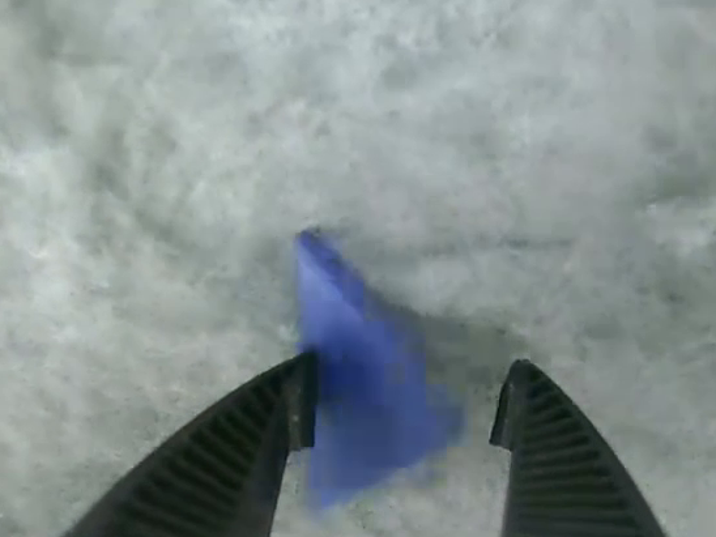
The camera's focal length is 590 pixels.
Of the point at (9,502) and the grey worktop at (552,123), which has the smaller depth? The grey worktop at (552,123).
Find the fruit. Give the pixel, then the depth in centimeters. No fruit in view, so I can't say.
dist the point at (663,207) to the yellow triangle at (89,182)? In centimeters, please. There isn't a yellow triangle in this view.
